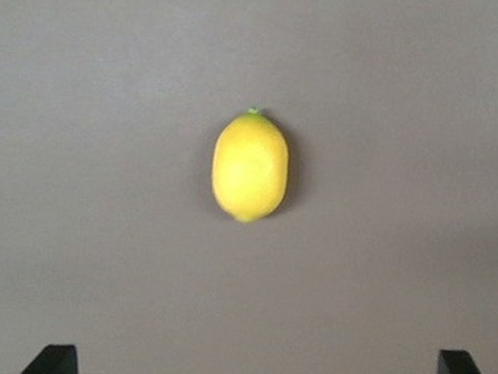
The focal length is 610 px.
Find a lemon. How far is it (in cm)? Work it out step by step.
Position in the image: (252, 151)
Endpoints: (246, 221), (253, 109)
Span in pixels = √((253 - 246)² + (221 - 109)²) = 112 px
Real span ≈ 9.3 cm
Distance from the camera = focal length · real span / span in pixels = 610 · 9.3 / 112 = 50.7 cm
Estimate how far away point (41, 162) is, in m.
0.56
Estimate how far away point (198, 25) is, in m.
0.53
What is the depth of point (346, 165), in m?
0.53
